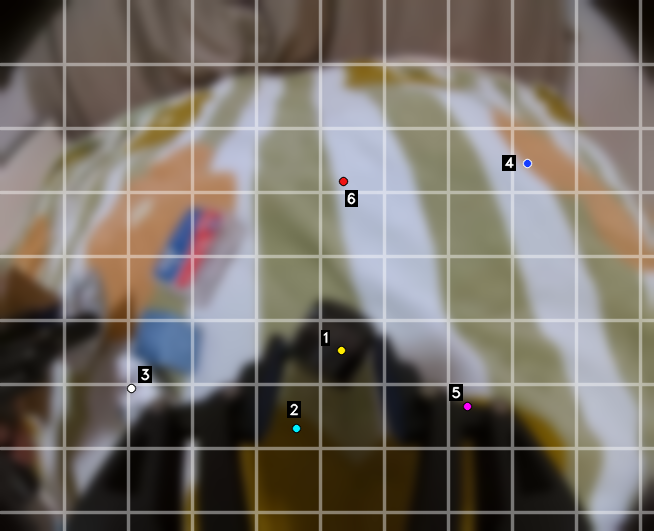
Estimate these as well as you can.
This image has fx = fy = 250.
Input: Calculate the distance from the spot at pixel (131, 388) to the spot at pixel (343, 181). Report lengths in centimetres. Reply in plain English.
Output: Around 23.1 cm.
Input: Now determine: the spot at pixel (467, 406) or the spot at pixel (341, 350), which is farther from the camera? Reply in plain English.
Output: My answer is the spot at pixel (341, 350).
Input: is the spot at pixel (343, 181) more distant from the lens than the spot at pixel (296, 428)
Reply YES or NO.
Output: YES
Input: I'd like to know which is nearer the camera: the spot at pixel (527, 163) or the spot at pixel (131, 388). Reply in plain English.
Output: The spot at pixel (131, 388), I think.
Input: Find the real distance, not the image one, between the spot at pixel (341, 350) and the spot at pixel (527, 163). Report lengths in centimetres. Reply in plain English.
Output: Close to 23.7 cm.
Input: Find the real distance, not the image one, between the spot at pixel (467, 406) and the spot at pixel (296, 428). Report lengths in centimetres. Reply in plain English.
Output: Close to 9.7 cm.
